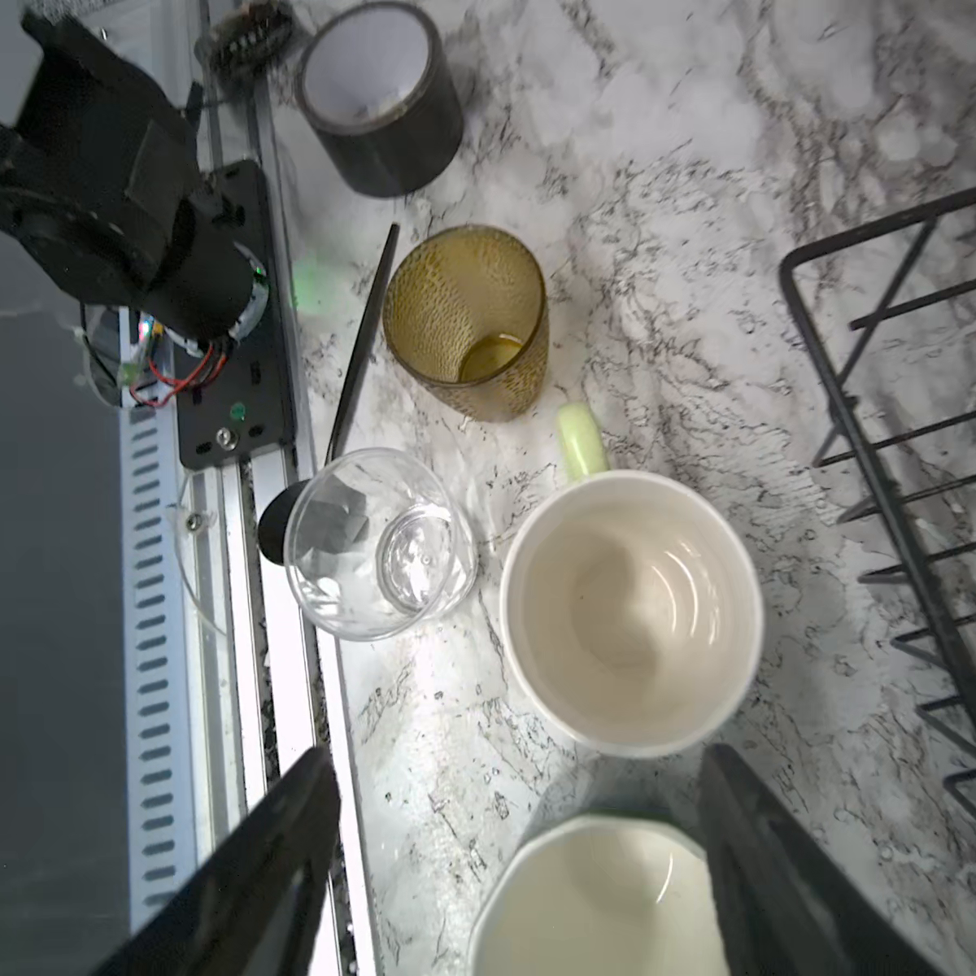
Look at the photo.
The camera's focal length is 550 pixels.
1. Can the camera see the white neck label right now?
No.
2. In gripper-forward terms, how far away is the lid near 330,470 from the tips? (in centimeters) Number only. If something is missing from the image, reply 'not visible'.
not visible
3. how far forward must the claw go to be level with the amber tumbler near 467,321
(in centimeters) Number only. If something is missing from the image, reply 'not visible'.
24.2
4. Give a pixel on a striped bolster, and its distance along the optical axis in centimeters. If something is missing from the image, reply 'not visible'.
not visible
